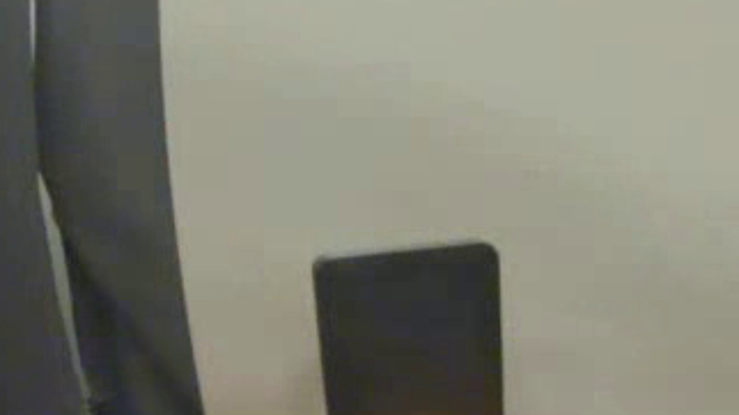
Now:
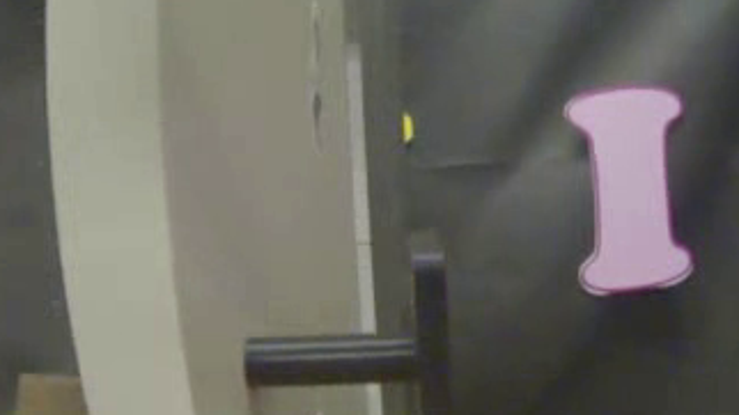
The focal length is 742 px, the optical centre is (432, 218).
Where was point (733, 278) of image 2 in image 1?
out of view
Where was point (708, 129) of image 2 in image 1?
out of view
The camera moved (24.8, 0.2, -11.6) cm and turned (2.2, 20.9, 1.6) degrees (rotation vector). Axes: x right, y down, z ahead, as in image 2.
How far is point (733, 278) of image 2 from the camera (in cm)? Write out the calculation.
Same point in image 1: out of view, so can't triangulate
Depth by eye ≈ 98.3 cm
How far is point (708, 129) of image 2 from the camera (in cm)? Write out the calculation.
Same point in image 1: out of view, so can't triangulate
Depth by eye ≈ 94.6 cm
